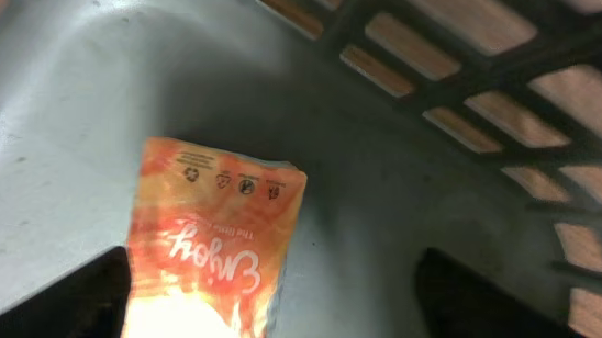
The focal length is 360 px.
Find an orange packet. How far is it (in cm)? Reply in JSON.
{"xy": [219, 199], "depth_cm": 10.9}
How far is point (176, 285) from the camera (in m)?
0.107
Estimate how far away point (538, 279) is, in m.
0.133
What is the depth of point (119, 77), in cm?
13.3
